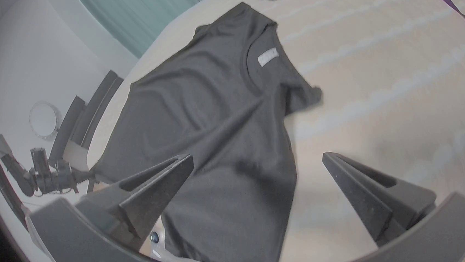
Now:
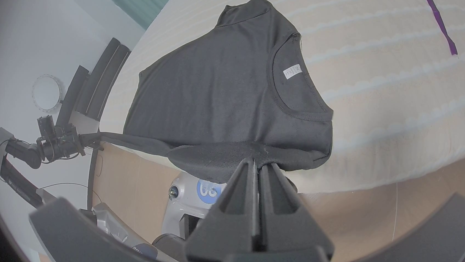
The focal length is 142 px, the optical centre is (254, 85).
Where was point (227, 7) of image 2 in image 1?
[204, 27]
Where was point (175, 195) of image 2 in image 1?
[156, 241]
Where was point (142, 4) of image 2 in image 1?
[138, 36]
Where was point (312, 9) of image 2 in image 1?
[296, 13]
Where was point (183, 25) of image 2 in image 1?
[165, 52]
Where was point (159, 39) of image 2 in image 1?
[144, 69]
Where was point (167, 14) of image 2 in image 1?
[156, 44]
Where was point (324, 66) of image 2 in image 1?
[319, 76]
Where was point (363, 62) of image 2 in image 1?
[374, 62]
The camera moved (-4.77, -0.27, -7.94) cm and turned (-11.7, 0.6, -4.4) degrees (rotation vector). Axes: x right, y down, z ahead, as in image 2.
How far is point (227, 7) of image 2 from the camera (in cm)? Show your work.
Match in image 1: (204, 27)
Lens distortion: too large to triangulate
Depth by eye ≈ 41.5 cm
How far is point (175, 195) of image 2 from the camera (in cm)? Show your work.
Match in image 1: (156, 241)
Lens distortion: too large to triangulate
Depth by eye ≈ 37.7 cm
